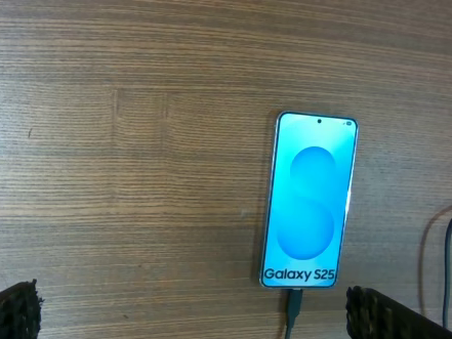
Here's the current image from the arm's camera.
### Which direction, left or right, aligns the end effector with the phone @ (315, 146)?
Right

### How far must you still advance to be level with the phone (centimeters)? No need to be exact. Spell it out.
Eighteen centimetres

